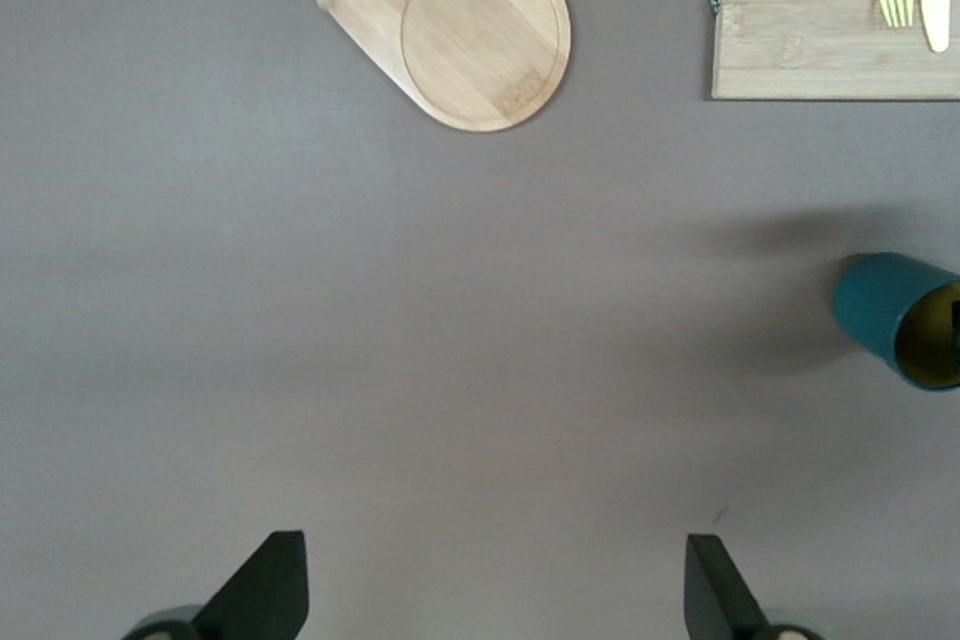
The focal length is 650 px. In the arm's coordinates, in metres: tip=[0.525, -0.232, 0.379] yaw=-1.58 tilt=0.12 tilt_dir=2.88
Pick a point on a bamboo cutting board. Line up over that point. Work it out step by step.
Bamboo cutting board: pixel (448, 4)
Where the gripper would land: (537, 306)
Error right in the picture ≈ -0.061 m
Error up in the picture ≈ 0.234 m
Picture right, in the arm's axes = (cos(yaw), sin(yaw)) = (cos(-1.58), sin(-1.58)) = (-0.009, -1.000)
Picture up, in the arm's axes = (-sin(yaw), cos(yaw)) = (1.000, -0.009)
Move = error right · picture right + error up · picture up = -0.061 · (-0.009, -1.000) + 0.234 · (1.000, -0.009) = (0.235, 0.059) m
Target = tip + move = (0.525, -0.232) + (0.235, 0.059) = (0.760, -0.173) m
Length of the move = √(0.235² + 0.059²) = 0.242 m
Lined up before moving (within 0.02 m)? 0.242 ≥ 0.02, so no
